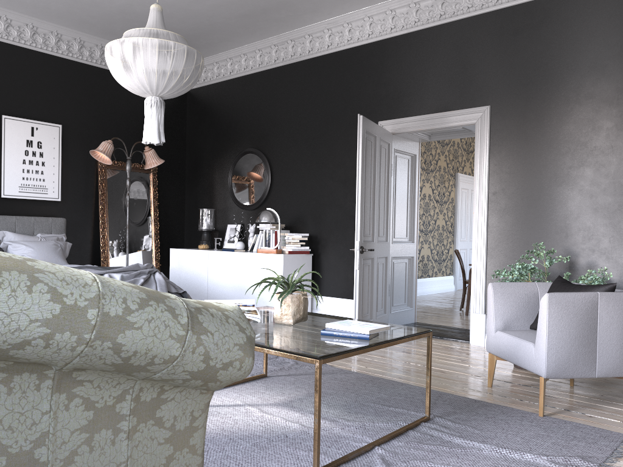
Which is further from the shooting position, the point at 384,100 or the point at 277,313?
the point at 384,100

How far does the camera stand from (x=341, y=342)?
2.87 meters

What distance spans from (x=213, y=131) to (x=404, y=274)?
3.93m

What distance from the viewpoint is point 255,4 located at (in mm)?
6524

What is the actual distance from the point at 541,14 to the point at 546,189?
1732 millimetres

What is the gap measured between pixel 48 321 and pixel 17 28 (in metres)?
7.44

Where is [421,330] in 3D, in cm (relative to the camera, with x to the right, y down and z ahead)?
(67, 52, 328)

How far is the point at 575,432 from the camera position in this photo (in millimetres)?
3162

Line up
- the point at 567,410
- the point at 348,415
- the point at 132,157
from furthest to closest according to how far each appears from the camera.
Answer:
the point at 132,157, the point at 567,410, the point at 348,415

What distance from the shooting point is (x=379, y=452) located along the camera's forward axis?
281 cm

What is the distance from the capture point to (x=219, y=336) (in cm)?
131

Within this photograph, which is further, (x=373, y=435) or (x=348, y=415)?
(x=348, y=415)

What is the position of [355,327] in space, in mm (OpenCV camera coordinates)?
(247, 467, 3024)

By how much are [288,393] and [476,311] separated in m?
2.75

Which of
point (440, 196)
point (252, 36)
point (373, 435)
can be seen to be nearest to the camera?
point (373, 435)

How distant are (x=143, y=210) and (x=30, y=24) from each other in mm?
2911

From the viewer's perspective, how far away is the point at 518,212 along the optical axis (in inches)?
216

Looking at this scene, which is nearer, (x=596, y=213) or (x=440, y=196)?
(x=596, y=213)

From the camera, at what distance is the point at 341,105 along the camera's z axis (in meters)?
6.95

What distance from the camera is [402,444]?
293 cm

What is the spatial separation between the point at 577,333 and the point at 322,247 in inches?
160

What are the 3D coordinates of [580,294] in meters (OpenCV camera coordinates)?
(1.71, 0.32, 3.43)

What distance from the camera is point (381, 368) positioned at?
4.64m
